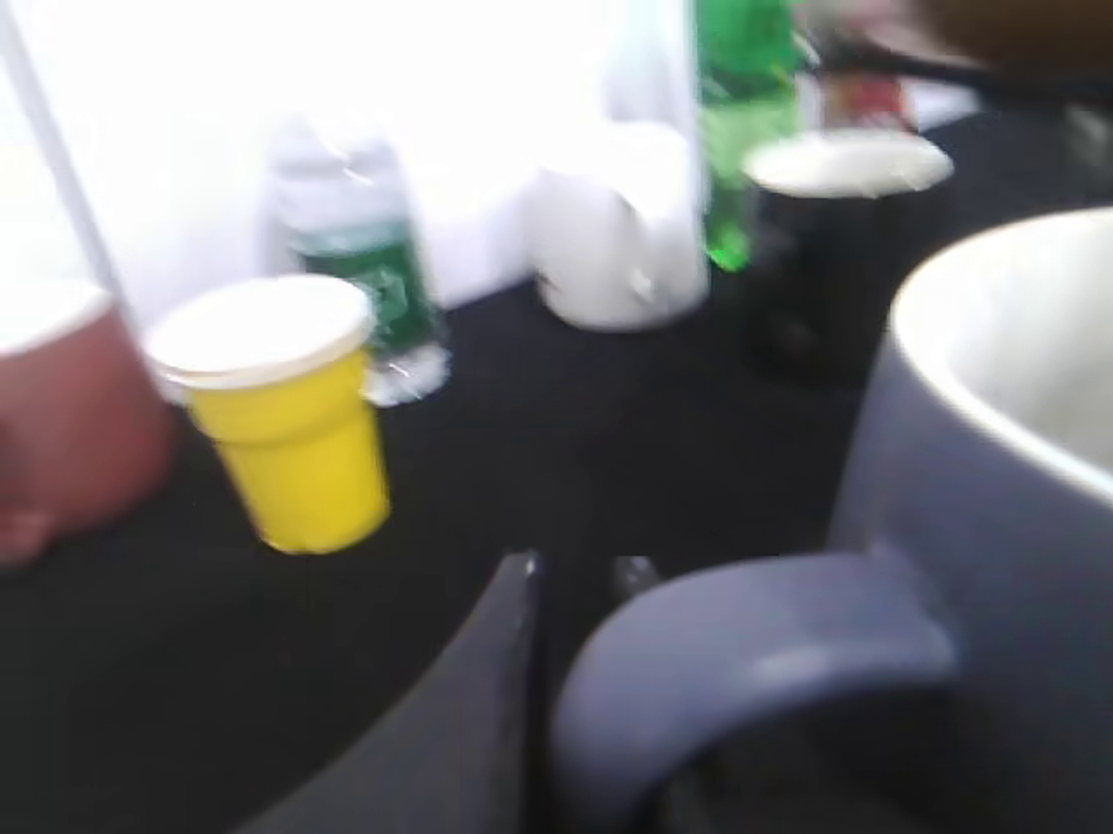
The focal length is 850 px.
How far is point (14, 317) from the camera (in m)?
0.365
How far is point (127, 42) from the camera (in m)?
0.385
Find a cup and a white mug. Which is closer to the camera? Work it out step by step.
Cup: at (265, 355), depth ≈ 28.0 cm
White mug: at (616, 244), depth ≈ 42.4 cm
Compare the depths: 28.0 < 42.4
Closer to the camera: cup
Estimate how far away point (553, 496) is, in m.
0.323
